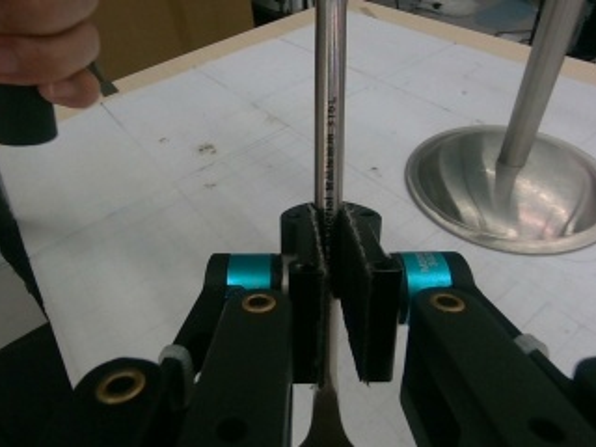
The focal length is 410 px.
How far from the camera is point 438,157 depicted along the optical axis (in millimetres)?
332

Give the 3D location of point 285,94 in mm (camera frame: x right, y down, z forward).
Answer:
(-14, -141, 440)

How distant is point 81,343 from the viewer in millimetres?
243

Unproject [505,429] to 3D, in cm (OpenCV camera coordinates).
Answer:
(2.3, 2.3, 4.5)

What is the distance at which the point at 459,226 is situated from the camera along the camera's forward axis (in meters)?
0.280

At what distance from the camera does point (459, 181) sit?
1.010 ft

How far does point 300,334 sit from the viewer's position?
7.8 cm

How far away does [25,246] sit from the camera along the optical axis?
308 mm

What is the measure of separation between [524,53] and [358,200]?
32.4 centimetres

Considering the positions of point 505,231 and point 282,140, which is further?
point 282,140

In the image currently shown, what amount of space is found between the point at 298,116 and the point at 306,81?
2.99 inches

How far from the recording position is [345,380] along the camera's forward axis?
0.214 metres

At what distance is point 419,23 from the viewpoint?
1.839 feet

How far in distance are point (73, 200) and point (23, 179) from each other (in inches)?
2.91

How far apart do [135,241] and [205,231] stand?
0.179 feet

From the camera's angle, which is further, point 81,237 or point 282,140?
point 282,140

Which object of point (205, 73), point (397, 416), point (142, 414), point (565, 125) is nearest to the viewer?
point (142, 414)
